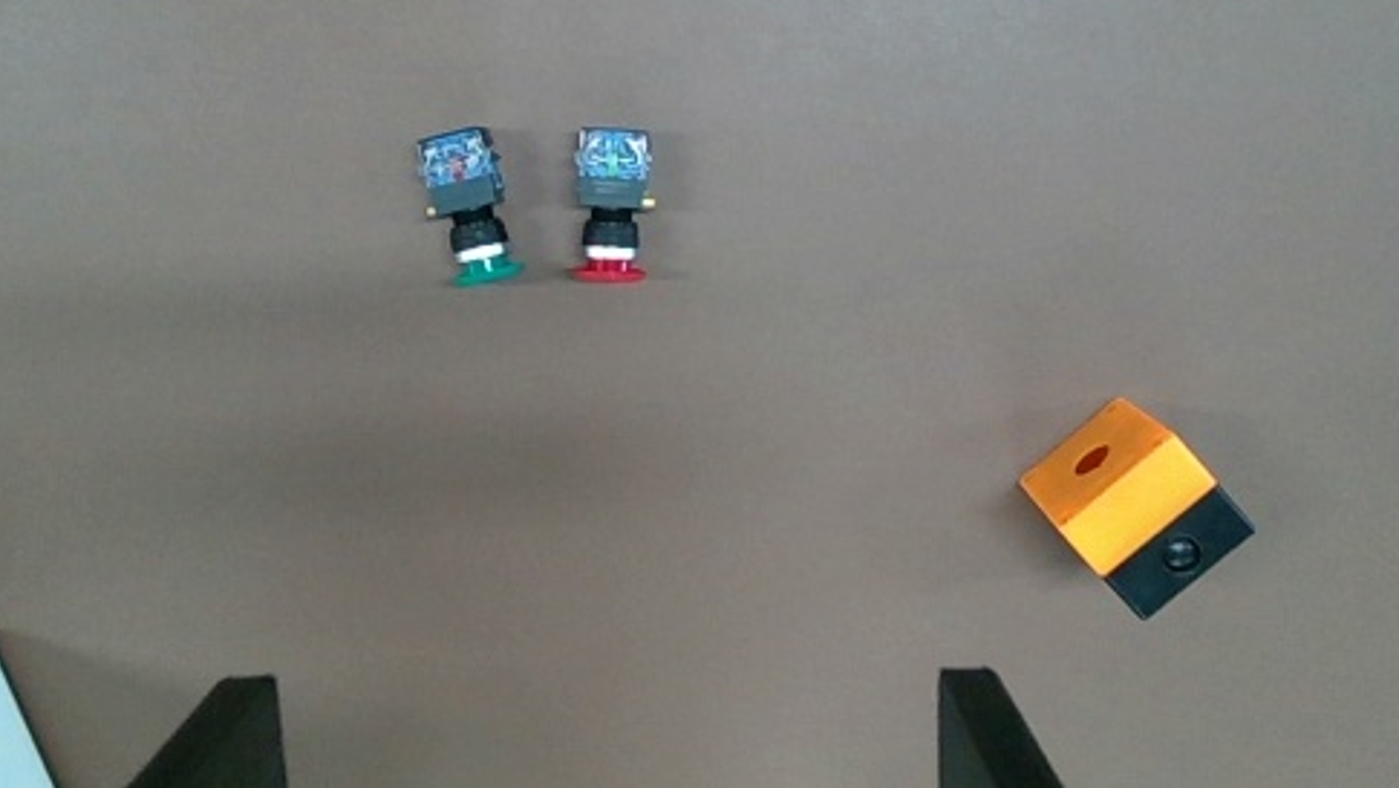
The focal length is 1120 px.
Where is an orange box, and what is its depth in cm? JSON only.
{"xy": [1123, 474], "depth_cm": 53.2}
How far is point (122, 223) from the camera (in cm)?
60.0
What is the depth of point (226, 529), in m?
0.627
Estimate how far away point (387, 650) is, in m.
0.636
